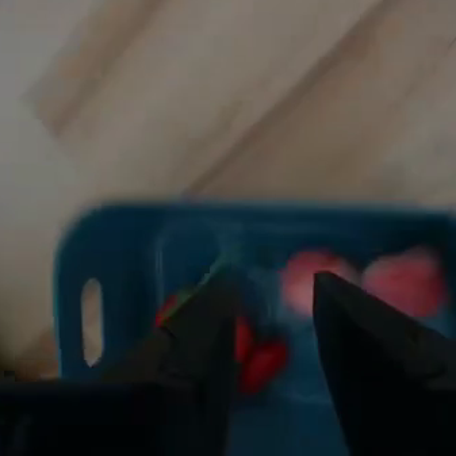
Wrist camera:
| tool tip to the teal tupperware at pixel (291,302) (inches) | 2.8 |
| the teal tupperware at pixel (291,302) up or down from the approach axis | down |
